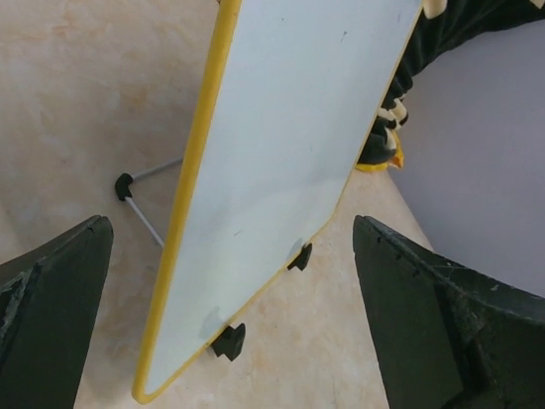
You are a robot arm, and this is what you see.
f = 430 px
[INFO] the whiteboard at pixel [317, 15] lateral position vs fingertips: Right: 44 mm
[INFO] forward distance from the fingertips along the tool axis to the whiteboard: 117 mm
